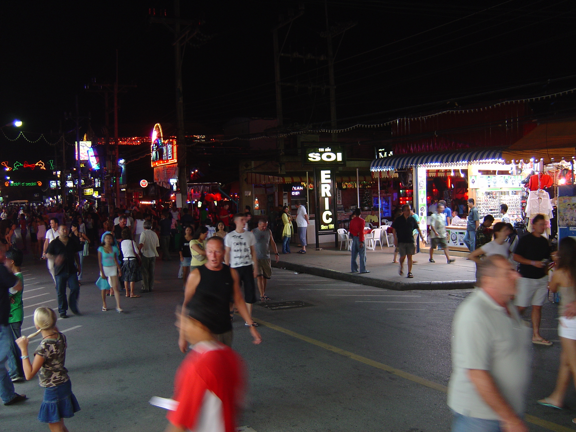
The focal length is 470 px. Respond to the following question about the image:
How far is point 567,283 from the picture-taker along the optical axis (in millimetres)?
4918

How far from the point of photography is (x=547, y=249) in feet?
21.8

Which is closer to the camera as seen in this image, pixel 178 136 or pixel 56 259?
pixel 56 259

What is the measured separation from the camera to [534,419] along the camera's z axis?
4445 millimetres

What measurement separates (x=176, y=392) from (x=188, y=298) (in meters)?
2.06

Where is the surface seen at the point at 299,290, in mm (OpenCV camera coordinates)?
(298, 1866, 11688)

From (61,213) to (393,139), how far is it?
17993mm

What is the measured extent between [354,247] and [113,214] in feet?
50.5

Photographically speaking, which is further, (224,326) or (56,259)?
(56,259)

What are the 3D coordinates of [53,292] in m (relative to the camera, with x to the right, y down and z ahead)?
(-6.08, 1.98, 12.07)

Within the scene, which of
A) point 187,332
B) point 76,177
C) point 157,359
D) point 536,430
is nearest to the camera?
point 187,332

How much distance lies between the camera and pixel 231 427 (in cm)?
247

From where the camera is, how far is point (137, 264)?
10992mm

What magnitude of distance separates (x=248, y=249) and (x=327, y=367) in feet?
9.58

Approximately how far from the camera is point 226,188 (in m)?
30.6

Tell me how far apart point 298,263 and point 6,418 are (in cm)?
1151

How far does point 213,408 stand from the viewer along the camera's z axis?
95.2 inches

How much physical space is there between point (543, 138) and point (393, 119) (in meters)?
8.64

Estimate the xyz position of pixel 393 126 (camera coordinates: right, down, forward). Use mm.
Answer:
(4265, -3601, 18844)

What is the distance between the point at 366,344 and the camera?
22.9ft

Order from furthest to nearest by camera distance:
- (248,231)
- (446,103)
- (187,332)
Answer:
(446,103) → (248,231) → (187,332)

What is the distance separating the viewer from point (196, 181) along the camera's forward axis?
2994cm

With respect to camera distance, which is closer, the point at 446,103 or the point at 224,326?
the point at 224,326
